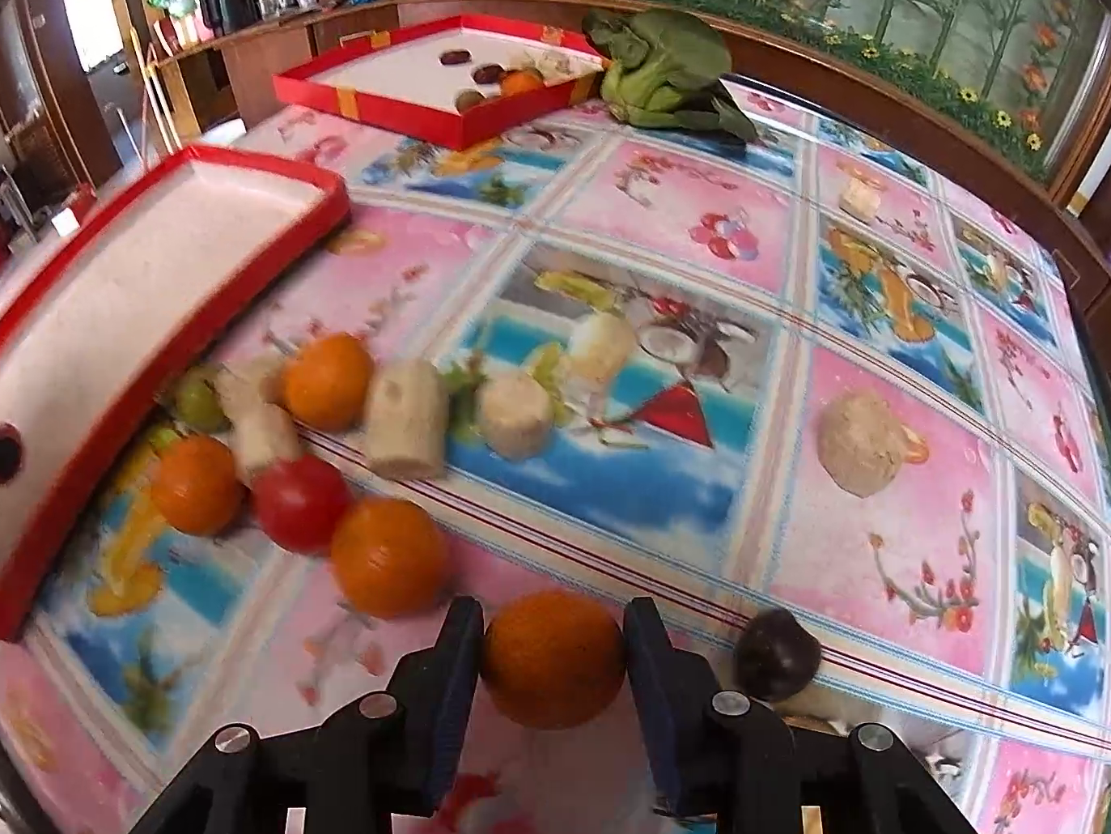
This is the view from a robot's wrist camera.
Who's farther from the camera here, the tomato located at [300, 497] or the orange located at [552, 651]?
tomato
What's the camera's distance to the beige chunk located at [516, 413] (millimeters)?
164
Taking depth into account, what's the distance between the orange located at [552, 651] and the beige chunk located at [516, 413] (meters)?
0.083
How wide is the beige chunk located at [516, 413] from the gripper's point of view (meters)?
0.026
